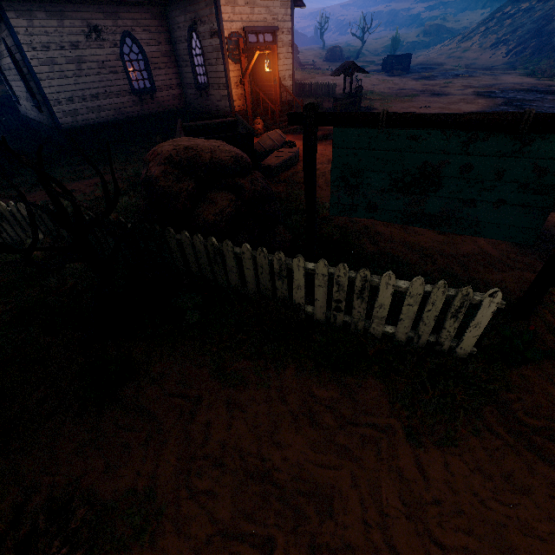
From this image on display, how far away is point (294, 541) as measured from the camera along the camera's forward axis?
6.89ft

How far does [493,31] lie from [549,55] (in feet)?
41.6

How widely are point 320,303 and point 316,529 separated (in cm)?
214

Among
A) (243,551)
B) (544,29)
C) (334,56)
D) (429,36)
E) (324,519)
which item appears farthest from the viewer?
(429,36)

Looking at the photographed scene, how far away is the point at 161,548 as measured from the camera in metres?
2.12

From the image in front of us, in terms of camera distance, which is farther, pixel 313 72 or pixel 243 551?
pixel 313 72

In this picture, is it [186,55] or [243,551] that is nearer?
[243,551]

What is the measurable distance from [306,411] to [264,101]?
13.3 metres

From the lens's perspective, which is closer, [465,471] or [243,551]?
[243,551]

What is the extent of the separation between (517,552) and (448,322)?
1781 millimetres

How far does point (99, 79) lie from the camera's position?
11758mm

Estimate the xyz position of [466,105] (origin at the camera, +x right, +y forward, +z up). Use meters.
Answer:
(10.23, 15.05, 9.34)

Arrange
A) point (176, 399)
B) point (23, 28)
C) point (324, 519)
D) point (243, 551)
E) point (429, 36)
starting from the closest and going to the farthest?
point (243, 551)
point (324, 519)
point (176, 399)
point (23, 28)
point (429, 36)

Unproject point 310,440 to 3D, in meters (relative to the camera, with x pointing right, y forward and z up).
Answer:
(0.31, 2.64, -1.56)

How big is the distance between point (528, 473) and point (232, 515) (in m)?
2.48

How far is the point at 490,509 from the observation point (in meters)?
2.17

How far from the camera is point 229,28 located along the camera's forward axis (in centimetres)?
1078

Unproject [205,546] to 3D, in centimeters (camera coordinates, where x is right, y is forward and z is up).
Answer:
(-54, 210, -203)

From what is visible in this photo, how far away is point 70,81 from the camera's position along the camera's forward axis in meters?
11.2

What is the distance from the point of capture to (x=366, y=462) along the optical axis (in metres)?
2.46

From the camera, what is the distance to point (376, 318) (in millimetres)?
3295

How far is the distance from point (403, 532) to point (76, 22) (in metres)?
16.9

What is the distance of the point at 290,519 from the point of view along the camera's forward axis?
2.20 meters
